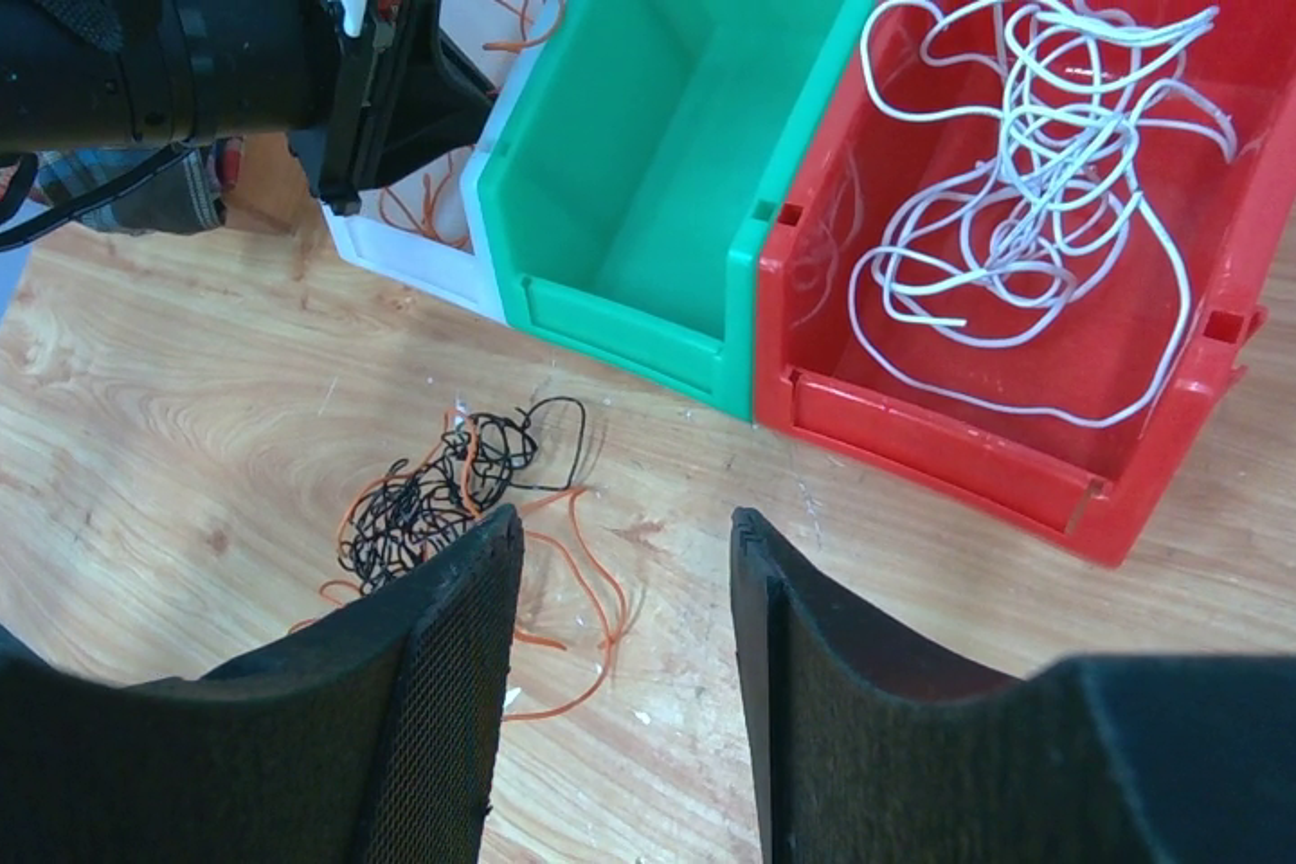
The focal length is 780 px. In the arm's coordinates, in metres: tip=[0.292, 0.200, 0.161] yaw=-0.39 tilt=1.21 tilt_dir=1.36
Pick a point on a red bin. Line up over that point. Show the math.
Red bin: at (1071, 481)
Where the gripper would land: (818, 594)
Error right in the image ≈ 0.083 m
Error up in the image ≈ 0.023 m
Image right, in the arm's axes = (cos(yaw), sin(yaw)) = (cos(-0.39), sin(-0.39)) = (0.925, -0.380)
Image up, in the arm's axes = (-sin(yaw), cos(yaw)) = (0.380, 0.925)
Move = error right * image right + error up * image up = 0.083 * (0.925, -0.380) + 0.023 * (0.380, 0.925) = (0.086, -0.010) m
Target = tip + move = (0.292, 0.200) + (0.086, -0.010) = (0.378, 0.190) m
Distance to move = sqrt(0.086^2 + (-0.010)^2) = 0.087 m
Lined up before the move (within 0.02 m)? 0.087 >= 0.02, so no
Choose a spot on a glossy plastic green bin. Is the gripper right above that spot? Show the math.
Glossy plastic green bin: at (647, 153)
Where the gripper would land: (818, 594)
Error right in the image ≈ -0.062 m
Error up in the image ≈ 0.195 m
Image right, in the arm's axes = (cos(yaw), sin(yaw)) = (cos(-0.39), sin(-0.39)) = (0.925, -0.380)
Image up, in the arm's axes = (-sin(yaw), cos(yaw)) = (0.380, 0.925)
Move = error right * image right + error up * image up = -0.062 * (0.925, -0.380) + 0.195 * (0.380, 0.925) = (0.017, 0.204) m
Target = tip + move = (0.292, 0.200) + (0.017, 0.204) = (0.309, 0.404) m
Distance to move = sqrt(0.017^2 + 0.204^2) = 0.205 m
Lined up (within 0.02 m)? 0.205 >= 0.02, so no
